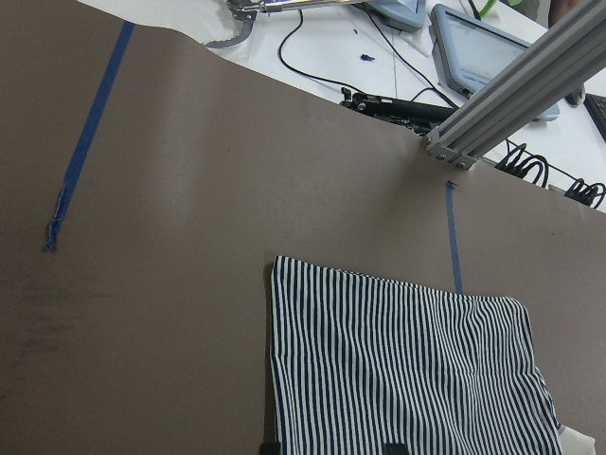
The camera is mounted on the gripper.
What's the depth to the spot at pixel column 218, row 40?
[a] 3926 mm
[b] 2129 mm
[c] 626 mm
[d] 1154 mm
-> c
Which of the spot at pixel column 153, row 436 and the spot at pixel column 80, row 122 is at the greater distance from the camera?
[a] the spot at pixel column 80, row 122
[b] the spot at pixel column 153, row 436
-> a
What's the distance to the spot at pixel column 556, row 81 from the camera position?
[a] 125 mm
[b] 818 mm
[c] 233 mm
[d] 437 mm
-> d
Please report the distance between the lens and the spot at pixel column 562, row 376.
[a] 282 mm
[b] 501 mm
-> b
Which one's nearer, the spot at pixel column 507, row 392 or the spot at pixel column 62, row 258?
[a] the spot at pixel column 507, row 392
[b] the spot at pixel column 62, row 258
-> b
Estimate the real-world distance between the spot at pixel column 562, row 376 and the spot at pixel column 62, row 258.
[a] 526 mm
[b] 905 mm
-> a
